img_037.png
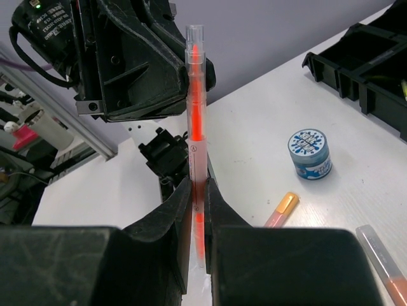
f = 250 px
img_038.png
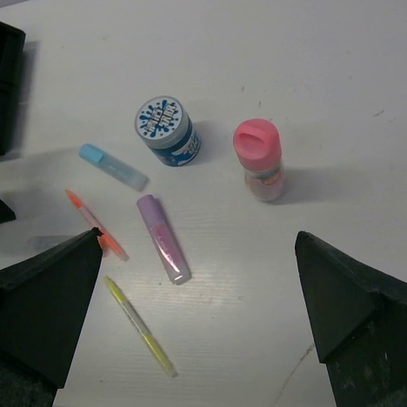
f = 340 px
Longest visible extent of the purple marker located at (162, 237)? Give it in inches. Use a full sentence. Physically, the purple marker located at (162, 237) is about 4.6 in in length.
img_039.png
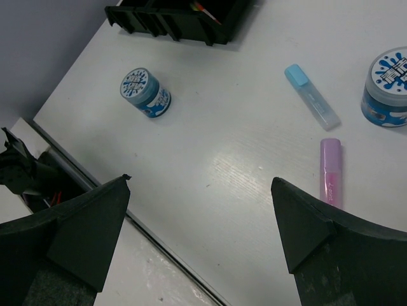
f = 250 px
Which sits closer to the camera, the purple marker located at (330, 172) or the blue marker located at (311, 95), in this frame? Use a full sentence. Of the purple marker located at (330, 172) and the blue marker located at (311, 95), the shallower in depth is the purple marker.
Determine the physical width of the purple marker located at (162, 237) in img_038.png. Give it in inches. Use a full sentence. Edge to edge, the purple marker located at (162, 237) in img_038.png spans 1.1 in.
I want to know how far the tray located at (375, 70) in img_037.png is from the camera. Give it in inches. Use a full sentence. The tray located at (375, 70) in img_037.png lies at roughly 18.1 in from the camera.
